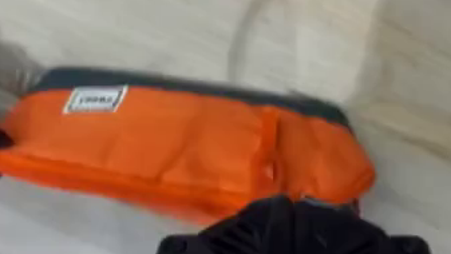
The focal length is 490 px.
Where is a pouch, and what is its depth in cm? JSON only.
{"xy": [170, 143], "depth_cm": 26.9}
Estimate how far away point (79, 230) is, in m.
0.382
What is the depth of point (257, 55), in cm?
32.0
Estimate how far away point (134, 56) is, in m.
0.329
